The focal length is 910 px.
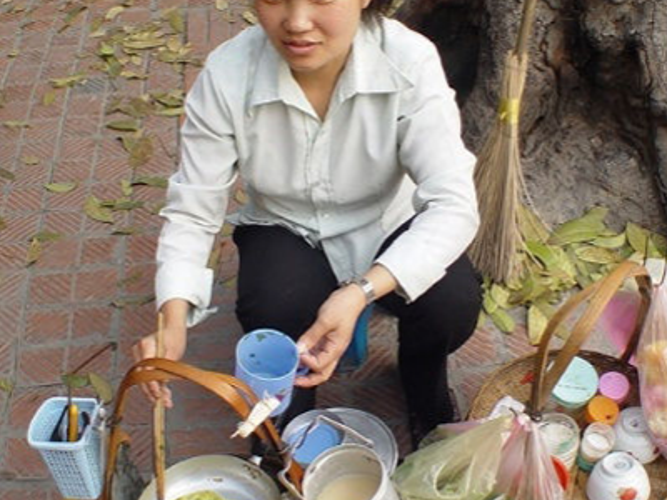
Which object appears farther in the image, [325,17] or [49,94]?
[49,94]

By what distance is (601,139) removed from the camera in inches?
118

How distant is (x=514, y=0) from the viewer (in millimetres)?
2795

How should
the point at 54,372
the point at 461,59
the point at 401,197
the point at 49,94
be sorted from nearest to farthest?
1. the point at 401,197
2. the point at 54,372
3. the point at 461,59
4. the point at 49,94

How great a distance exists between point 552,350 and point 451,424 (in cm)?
40

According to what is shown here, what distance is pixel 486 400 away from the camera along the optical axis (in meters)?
2.26

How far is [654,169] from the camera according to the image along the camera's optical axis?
9.57ft

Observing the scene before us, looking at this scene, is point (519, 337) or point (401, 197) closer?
point (401, 197)

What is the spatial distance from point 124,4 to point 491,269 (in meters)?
2.50

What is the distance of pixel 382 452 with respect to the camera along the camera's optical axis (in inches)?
87.9

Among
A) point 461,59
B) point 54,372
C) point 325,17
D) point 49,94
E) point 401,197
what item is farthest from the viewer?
point 49,94

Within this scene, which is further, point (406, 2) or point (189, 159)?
point (406, 2)

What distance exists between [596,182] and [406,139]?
1.20 m

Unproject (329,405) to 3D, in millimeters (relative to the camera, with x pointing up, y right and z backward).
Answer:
(-426, -11, -2504)

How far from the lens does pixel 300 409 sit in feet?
7.43

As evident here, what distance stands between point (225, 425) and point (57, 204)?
1.19 m

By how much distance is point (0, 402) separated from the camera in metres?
2.56

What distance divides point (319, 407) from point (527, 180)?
3.54 feet

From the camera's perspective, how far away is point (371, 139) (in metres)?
2.05

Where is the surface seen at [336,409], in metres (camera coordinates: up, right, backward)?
(-0.39, 0.01, -2.26)

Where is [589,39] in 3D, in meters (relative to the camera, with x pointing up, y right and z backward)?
(0.65, 0.79, -2.77)

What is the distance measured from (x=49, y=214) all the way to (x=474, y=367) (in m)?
1.58

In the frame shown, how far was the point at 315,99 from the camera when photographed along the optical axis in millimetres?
2043
